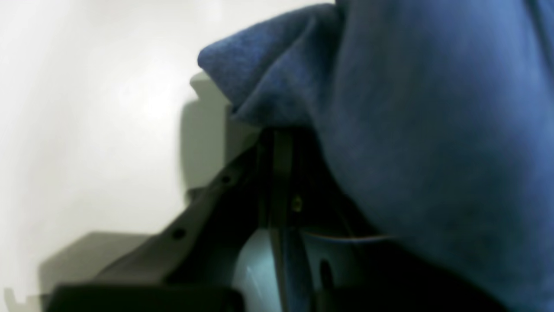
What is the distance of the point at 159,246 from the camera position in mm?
58

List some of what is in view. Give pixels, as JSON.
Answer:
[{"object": "t-shirt", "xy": [433, 130]}]
